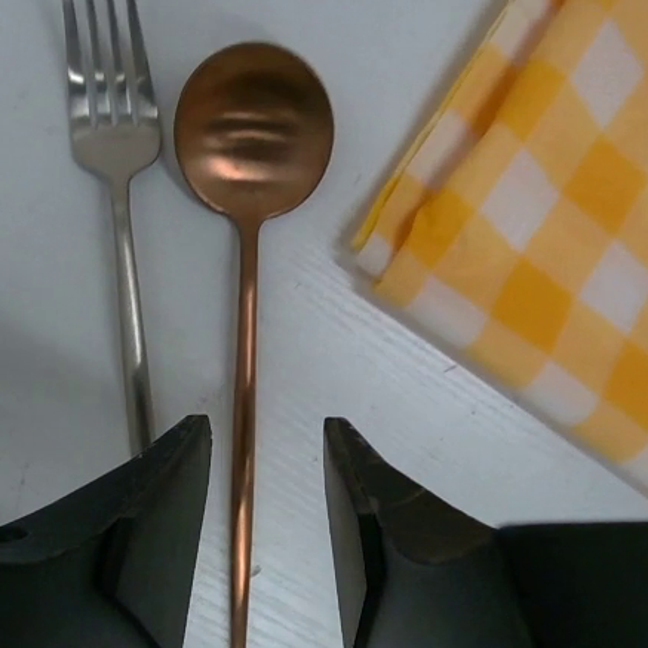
Operator: Say the silver fork @ column 113, row 111 is blown leftward. Does it drift toward the middle or the edge of the image?
(a) the edge (b) the middle
Robot: (a)
Operator: To place a cup beside the silver fork @ column 113, row 111 on the side away from the copper spoon @ column 255, row 114, should it go right or left of the silver fork @ column 113, row 111 in the image?
(a) left (b) right
Robot: (a)
Operator: If a printed copy of the photo were rotated by 180 degrees twice, where would the yellow-and-white checked cloth @ column 568, row 229 be, right or left?
(a) right (b) left
Robot: (a)
